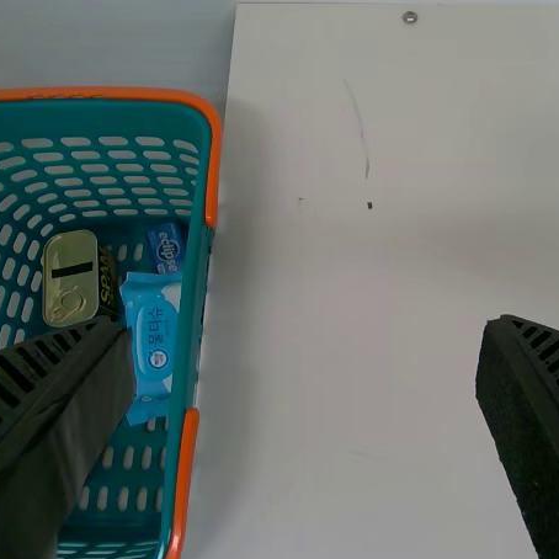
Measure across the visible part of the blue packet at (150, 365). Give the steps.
Real size ≈ 14.1 cm
Endpoints: (150, 273), (150, 418)
Size in pixels = 418 - 273 = 145 px
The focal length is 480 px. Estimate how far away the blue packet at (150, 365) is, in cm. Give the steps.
Distance from the camera = focal length * real size / size in pixels = 480 * 14.1 / 145 = 46.7 cm
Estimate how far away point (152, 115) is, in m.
0.391
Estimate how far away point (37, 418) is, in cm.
7.8
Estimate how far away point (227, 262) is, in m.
0.382
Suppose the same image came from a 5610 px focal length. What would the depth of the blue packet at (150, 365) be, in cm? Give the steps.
Distance from the camera = focal length * real size / size in pixels = 5610 * 14.1 / 145 = 545.5 cm
